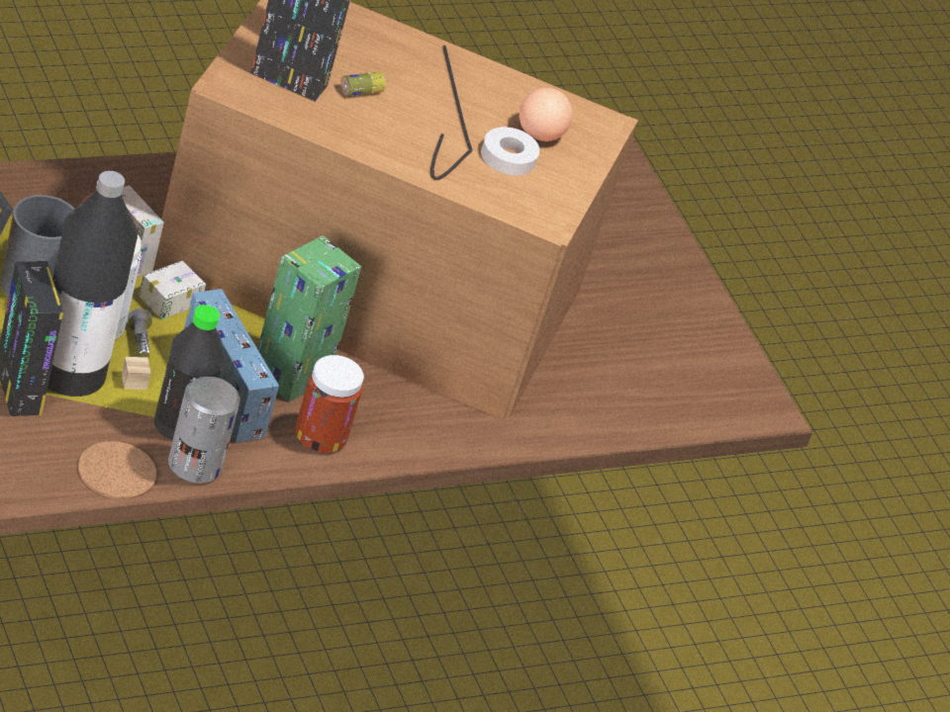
Give me the depth of the block located at x=136, y=373. Round it.
13 ft, roughly.
Guess how far the battery located at x=362, y=83 is from the lens. Round it.
It's about 13 ft away.
How far from the camera would you say the bottle located at x=189, y=365 is? Round it.
Estimated at 13 ft.
The spot at x=228, y=432 — depth? Round it.
That's 13 ft.
camera to the spot at x=595, y=186 distance pls
Round it.
That's 13 ft.
Taking depth into account, what's the distance between the spot at x=906, y=660 and the battery located at x=362, y=83? Round it.
Around 5 ft, point to point.
Quick one: the spot at x=906, y=660 or the spot at x=92, y=387, which is farther out from the camera?
Looks like the spot at x=906, y=660.
please estimate depth for the ball located at x=545, y=114
Round it.
Its depth is about 13 ft.
